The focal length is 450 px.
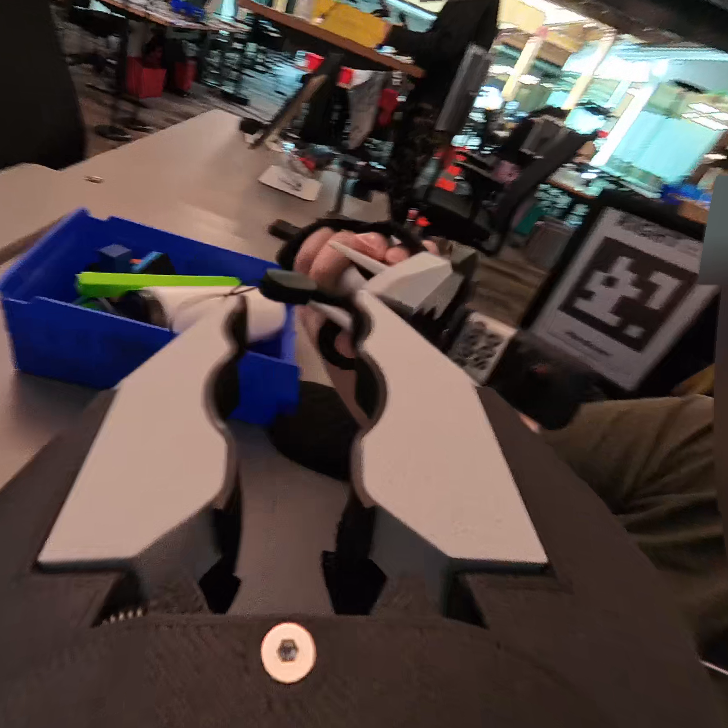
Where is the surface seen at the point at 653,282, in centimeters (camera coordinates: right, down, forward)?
(46.4, -14.1, 81.6)

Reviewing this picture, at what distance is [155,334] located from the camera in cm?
39.3

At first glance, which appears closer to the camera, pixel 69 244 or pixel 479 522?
pixel 479 522

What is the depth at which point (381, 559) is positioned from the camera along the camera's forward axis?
0.263 ft

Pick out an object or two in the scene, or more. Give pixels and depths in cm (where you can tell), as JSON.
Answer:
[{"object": "blue bin", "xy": [66, 334], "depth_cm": 38.3}, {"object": "green strip", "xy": [160, 280]}, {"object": "black-and-white marker board", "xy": [628, 293], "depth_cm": 84.2}]

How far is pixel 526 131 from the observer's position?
4063 millimetres

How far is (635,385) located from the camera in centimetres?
87.2

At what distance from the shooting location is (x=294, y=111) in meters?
1.14

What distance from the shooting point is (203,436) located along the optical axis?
81 millimetres

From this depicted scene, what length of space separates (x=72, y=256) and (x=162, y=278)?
0.12 metres

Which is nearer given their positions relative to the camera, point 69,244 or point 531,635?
point 531,635

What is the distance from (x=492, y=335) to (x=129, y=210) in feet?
2.62

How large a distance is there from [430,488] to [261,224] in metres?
1.04

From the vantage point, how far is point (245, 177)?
4.087ft

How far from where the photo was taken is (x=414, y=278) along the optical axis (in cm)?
18.6

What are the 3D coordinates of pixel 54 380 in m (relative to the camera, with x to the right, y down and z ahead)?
(-0.317, 0.015, 0.423)

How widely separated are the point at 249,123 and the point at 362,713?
1.90 m
